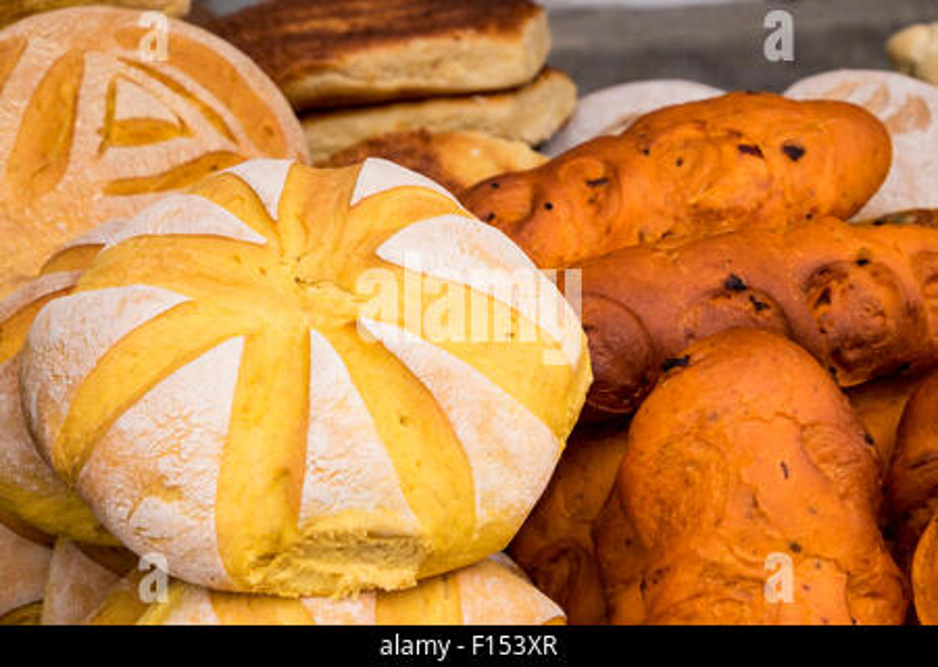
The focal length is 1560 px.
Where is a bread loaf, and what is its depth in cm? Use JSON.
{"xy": [309, 382], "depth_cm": 61.4}
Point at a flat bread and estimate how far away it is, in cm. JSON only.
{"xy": [451, 115], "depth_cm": 106.3}
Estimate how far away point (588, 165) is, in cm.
82.7
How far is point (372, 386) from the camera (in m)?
0.613
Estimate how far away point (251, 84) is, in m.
0.928
